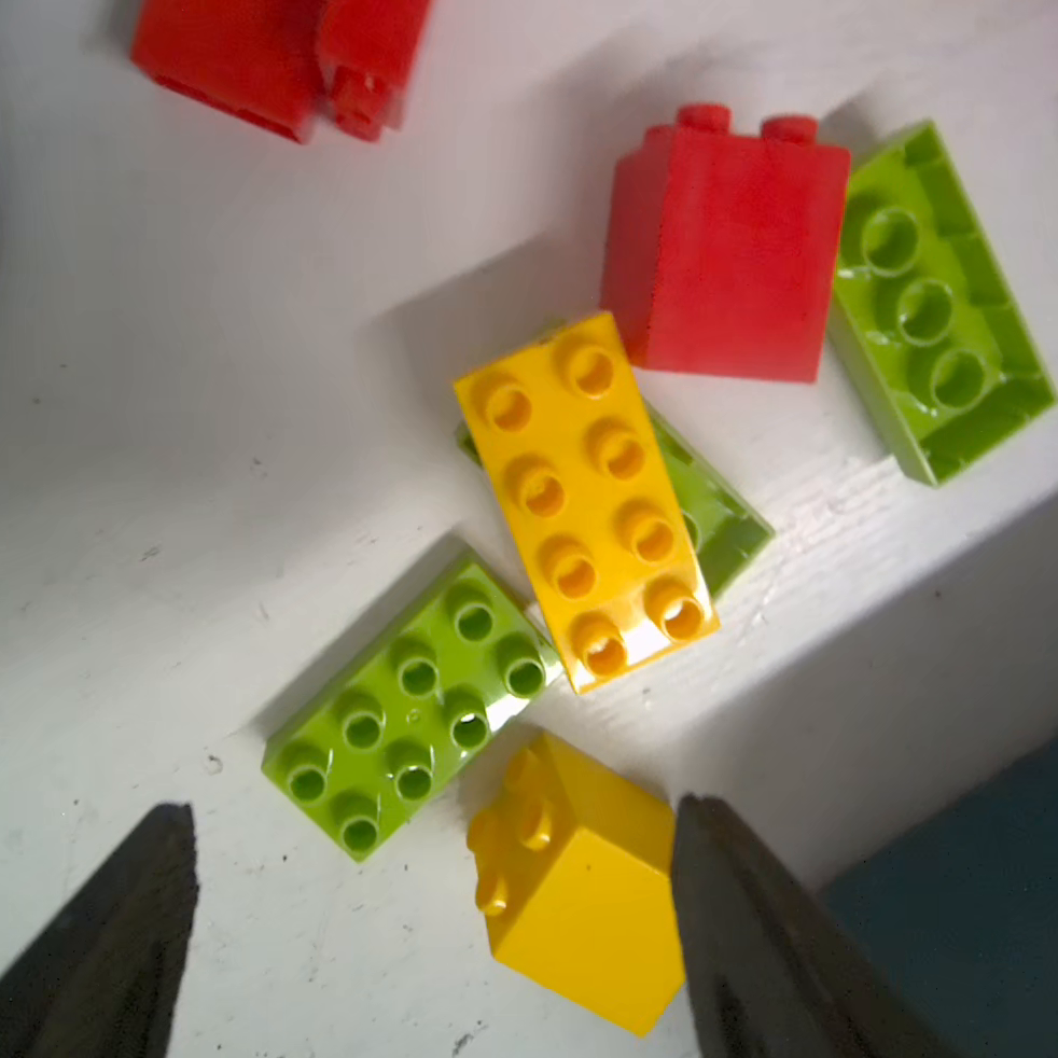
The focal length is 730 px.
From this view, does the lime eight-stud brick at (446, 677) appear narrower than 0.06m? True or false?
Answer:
True
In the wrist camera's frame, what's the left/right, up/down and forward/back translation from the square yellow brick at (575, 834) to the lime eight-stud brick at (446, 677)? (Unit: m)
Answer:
0.025m left, 0.024m up, 0.016m forward
